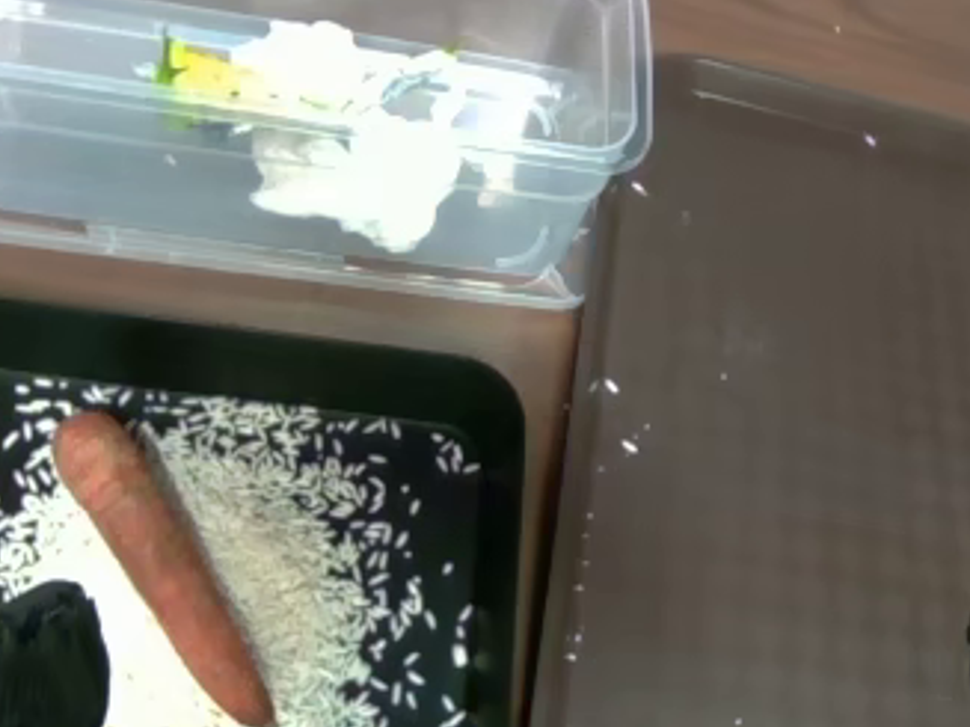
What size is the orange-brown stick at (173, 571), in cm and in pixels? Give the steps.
Actual size ≈ 12.3 cm
Edge pixels: (71, 417), (275, 723)
Size in pixels = √((275 - 71)² + (723 - 417)²) = 368 px
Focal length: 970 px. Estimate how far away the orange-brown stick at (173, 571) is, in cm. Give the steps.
Distance = focal length × actual size / size in pixels = 970 × 12.3 / 368 = 32.4 cm
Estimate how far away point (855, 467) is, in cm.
41.0
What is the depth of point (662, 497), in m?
0.386
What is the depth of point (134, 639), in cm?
31.9
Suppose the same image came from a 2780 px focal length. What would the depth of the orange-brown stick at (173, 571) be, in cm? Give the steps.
Distance = focal length × actual size / size in pixels = 2780 × 12.3 / 368 = 92.9 cm
